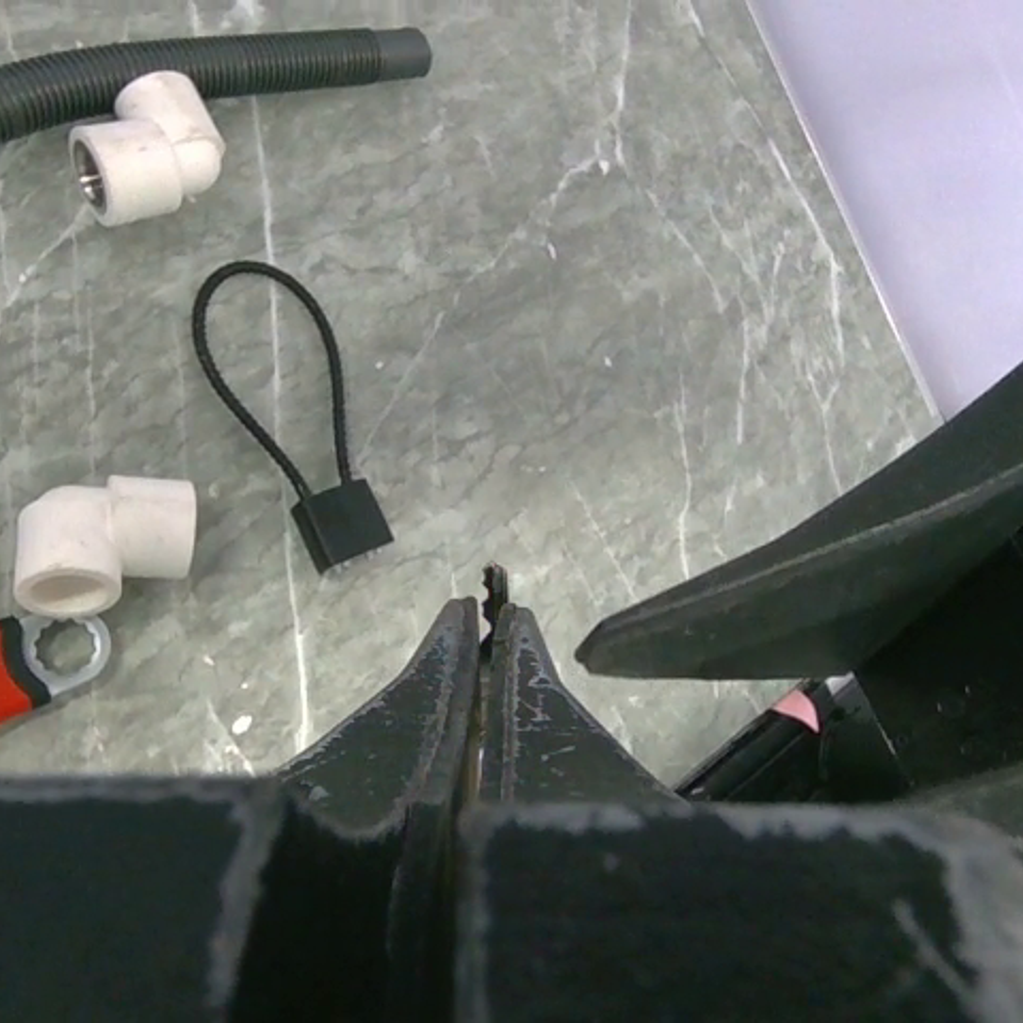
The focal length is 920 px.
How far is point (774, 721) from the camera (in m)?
0.512
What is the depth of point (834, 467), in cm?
58.4
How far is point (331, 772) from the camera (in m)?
0.081
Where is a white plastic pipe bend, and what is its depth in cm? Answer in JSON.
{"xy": [99, 533], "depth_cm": 31.6}
